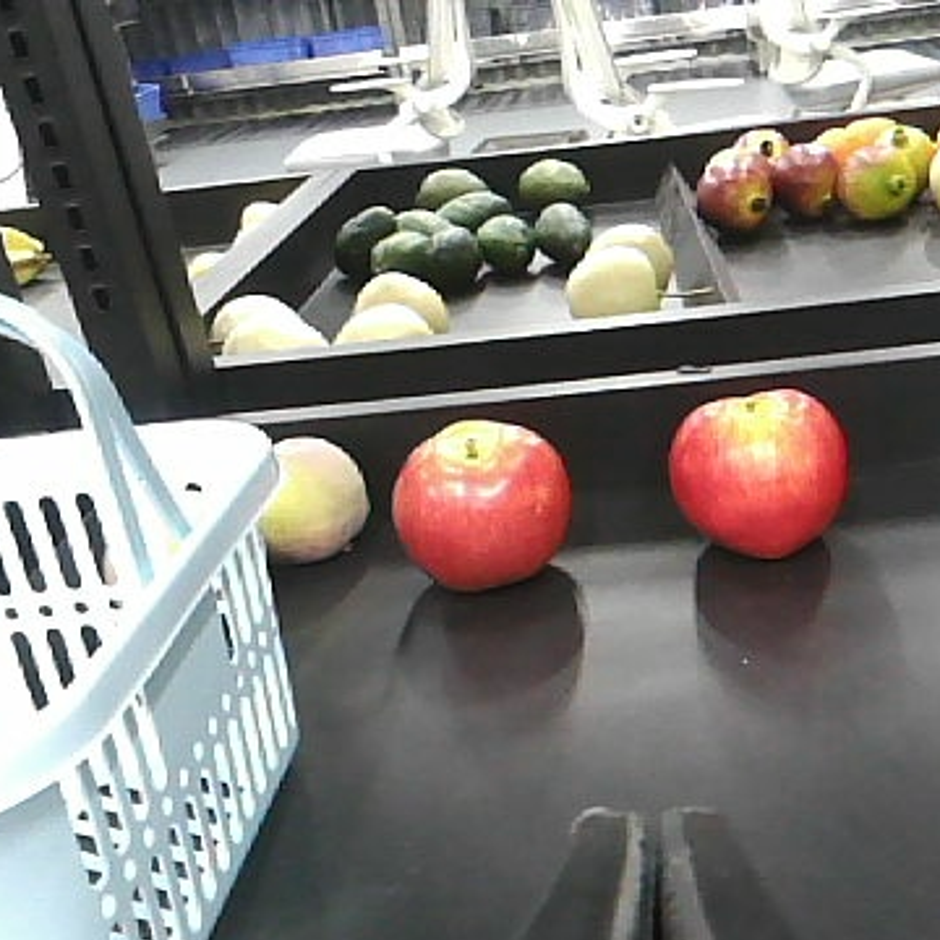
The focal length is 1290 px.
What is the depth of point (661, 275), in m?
1.094
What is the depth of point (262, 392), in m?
0.913
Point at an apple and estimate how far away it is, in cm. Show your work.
Location: (484, 497)
Edge pixels: (392, 506), (570, 506)
Span in pixels = 570 - 392 = 178 px
Physical span ≈ 9.7 cm
Distance from the camera = focal length × physical span / span in pixels = 1290 × 9.7 / 178 = 70.3 cm
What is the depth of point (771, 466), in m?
0.685
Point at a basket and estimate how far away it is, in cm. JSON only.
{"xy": [61, 711], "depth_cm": 36.0}
